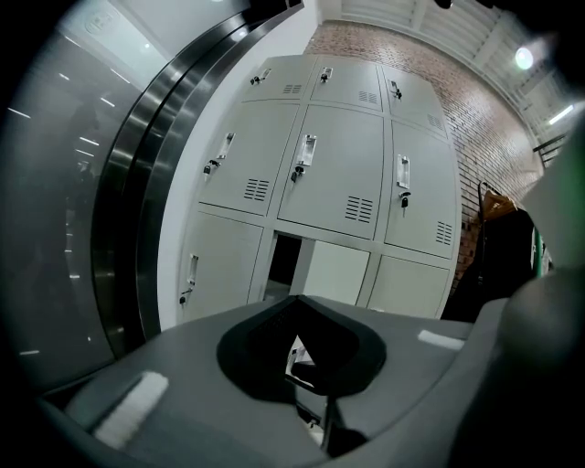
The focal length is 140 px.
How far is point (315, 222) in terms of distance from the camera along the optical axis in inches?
13.47

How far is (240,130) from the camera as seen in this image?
0.40 meters

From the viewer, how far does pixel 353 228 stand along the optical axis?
12.84 inches

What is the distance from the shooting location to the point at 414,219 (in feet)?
0.98

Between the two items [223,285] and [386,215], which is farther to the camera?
[223,285]

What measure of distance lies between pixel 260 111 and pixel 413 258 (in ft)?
2.19

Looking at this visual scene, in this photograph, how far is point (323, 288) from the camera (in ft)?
1.08

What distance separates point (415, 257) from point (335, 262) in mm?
224

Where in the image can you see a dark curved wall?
(138, 228)

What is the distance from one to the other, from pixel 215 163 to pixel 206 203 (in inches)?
5.28

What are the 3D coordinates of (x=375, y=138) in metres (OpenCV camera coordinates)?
(0.243, -0.278, 0.326)

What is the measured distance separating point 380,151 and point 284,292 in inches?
18.93

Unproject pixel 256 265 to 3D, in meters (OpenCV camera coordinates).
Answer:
(-0.099, 0.090, 0.360)

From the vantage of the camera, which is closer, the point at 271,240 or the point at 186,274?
the point at 271,240

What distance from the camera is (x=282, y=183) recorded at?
1.186 ft

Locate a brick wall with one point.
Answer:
[494,128]

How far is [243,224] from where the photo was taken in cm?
37.3

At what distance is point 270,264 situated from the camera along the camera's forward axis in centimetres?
35.5
